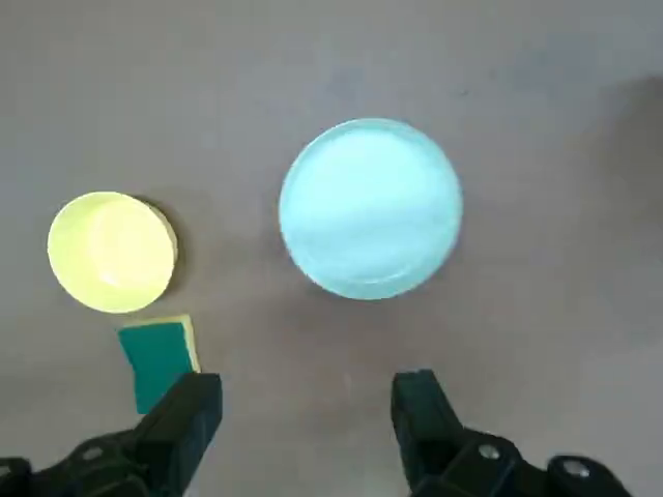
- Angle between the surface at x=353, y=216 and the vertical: 89 degrees
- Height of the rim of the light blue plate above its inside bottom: 16 millimetres
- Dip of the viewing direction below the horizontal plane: 79 degrees
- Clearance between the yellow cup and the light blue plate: 105 millimetres
